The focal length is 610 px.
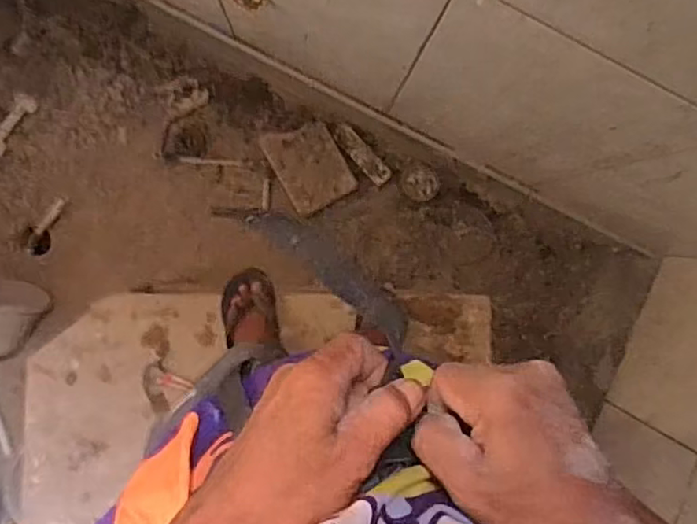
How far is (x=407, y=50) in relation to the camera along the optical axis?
0.999 m

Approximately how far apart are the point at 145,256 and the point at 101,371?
834 millimetres

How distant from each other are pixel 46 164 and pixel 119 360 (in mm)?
935

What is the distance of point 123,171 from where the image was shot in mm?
1994

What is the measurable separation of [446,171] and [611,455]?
3.022 ft

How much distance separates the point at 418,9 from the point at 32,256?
60.55 inches

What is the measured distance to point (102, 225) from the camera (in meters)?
2.005

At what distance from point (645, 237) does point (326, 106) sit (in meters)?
1.029

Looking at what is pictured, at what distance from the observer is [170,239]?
206.3 centimetres

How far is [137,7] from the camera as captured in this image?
1.918m

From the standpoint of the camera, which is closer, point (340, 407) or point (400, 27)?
point (340, 407)

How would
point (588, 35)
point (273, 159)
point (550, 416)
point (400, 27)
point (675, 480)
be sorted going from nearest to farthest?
point (550, 416) → point (588, 35) → point (400, 27) → point (675, 480) → point (273, 159)

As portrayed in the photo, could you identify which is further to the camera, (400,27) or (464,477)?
(400,27)

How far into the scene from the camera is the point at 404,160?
6.311ft

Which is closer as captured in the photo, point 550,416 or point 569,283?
point 550,416

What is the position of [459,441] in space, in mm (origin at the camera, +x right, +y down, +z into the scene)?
(50, 80, 275)

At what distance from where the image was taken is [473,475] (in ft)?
0.874

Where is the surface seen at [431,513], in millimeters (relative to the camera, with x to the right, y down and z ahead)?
(36, 106, 266)

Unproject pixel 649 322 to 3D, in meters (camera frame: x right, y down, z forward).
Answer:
(0.764, 0.153, 1.505)

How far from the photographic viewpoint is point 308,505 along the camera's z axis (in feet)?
0.882

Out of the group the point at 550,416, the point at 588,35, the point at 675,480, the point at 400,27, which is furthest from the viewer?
the point at 675,480

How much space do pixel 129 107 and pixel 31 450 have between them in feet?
3.578

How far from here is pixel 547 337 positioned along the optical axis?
6.092ft
